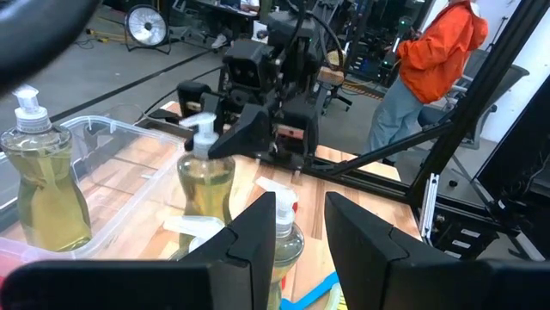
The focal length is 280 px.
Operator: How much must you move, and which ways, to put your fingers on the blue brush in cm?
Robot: Right by 6.6 centimeters, then down by 30.4 centimeters, then forward by 26.2 centimeters.
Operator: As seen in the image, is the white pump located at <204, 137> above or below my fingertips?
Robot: Above.
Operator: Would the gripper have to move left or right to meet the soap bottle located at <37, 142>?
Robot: Left.
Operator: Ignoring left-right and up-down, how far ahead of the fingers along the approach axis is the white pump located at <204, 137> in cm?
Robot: Around 15.4 centimeters.
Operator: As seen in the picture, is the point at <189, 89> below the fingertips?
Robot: No.
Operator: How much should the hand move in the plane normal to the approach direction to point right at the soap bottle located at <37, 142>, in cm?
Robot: Left by 27.2 centimeters, then down by 3.1 centimeters.
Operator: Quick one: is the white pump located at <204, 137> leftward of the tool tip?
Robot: Yes.
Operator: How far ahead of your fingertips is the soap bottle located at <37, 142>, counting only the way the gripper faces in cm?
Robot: Around 19.0 centimeters.
